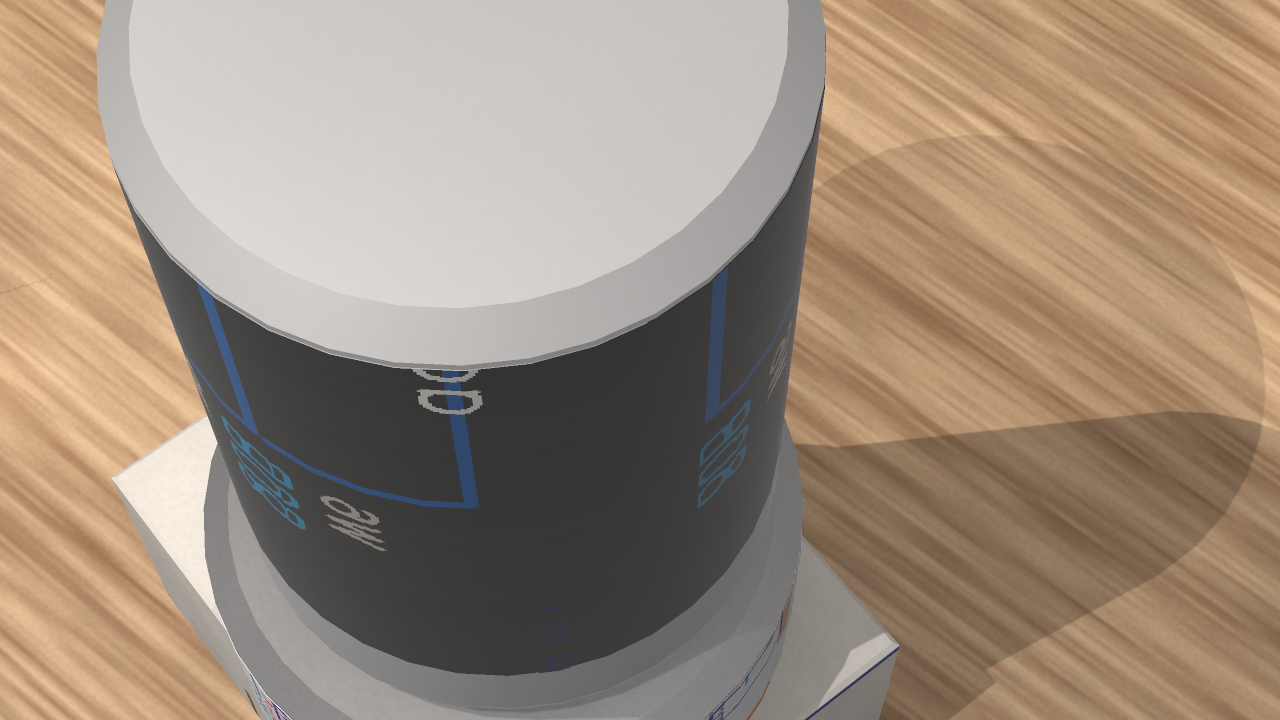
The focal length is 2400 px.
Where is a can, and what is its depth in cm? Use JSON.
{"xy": [482, 307], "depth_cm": 22.5}
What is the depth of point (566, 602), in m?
0.29
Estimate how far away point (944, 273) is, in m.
0.45
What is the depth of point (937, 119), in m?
0.47
